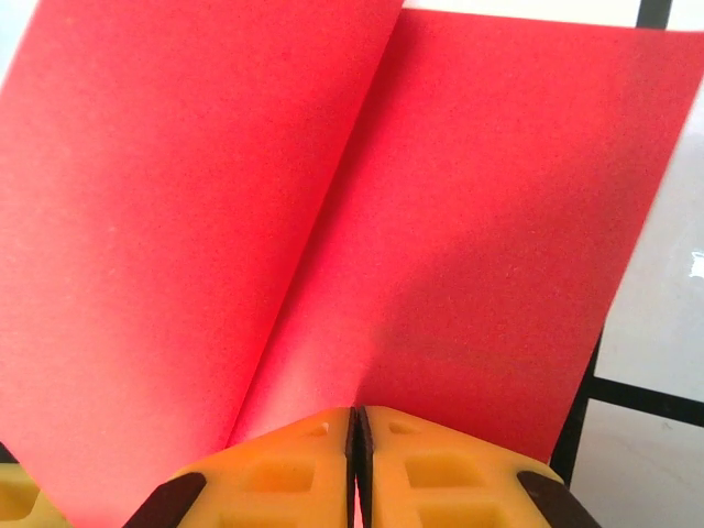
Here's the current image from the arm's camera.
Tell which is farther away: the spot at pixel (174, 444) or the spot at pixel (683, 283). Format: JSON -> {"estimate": "spot at pixel (174, 444)"}
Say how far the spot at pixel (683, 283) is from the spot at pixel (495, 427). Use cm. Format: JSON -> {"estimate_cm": 3.9}
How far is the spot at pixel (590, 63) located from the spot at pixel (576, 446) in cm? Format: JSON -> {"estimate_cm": 6.3}
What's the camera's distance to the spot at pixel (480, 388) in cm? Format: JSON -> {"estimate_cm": 8.0}
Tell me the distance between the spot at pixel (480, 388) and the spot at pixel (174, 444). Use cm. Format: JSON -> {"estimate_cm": 6.6}
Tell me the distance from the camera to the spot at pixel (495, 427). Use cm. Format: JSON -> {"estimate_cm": 8.0}
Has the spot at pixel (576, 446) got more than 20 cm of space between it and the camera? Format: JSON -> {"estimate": false}
